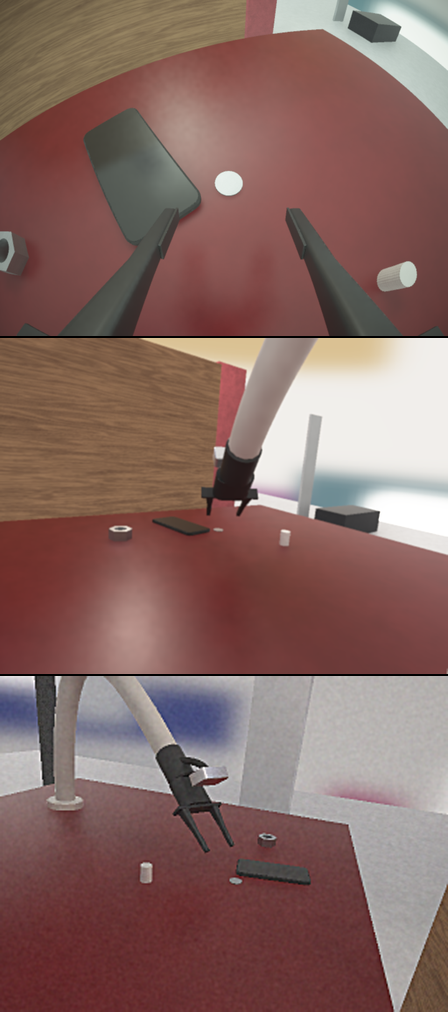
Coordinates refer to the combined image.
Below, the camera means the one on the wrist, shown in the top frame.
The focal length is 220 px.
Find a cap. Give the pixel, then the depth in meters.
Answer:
[397,277], 0.112 meters

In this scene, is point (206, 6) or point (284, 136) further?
point (206, 6)

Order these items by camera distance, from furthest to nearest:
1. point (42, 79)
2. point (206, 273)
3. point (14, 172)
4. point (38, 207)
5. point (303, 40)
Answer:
point (42, 79) > point (303, 40) > point (14, 172) > point (38, 207) > point (206, 273)

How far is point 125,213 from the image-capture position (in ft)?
0.53

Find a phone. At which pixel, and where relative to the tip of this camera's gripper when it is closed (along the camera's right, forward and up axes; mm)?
(137, 174), offset (-79, 62, 20)

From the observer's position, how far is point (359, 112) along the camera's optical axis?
24.0 cm

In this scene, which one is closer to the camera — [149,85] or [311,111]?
[311,111]

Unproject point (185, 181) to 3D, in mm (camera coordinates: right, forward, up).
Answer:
(-31, 178, -11)

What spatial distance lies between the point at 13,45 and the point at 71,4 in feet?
0.62

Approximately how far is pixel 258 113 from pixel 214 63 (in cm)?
11.8

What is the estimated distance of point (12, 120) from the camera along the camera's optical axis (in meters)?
0.46

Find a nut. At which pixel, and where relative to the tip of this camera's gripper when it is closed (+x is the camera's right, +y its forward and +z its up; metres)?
[15,254], offset (-0.190, 0.004, -0.051)

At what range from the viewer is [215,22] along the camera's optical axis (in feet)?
1.99

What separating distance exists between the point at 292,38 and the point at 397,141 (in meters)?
0.26

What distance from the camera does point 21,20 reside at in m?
0.29

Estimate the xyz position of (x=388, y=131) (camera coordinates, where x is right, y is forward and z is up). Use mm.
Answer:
(208, 224, 46)

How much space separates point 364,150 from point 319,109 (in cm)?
7.2

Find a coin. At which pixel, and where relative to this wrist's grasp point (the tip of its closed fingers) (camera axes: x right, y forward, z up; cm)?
(228, 184), offset (-0.1, 6.5, 1.2)

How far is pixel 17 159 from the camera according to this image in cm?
20.2

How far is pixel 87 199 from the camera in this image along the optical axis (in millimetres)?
176

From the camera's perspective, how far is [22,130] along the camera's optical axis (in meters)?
0.23
